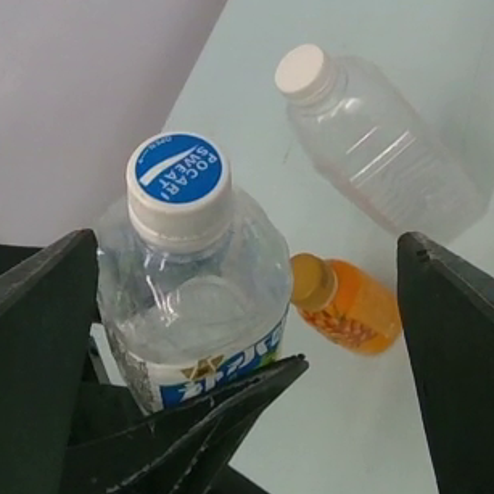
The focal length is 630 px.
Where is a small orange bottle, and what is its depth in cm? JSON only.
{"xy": [351, 308], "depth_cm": 48.3}
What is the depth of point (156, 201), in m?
0.168
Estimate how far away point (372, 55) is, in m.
0.702
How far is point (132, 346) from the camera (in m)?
0.195
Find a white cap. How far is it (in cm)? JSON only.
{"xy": [176, 172], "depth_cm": 17.2}
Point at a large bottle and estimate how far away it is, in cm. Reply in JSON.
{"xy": [362, 135], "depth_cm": 42.8}
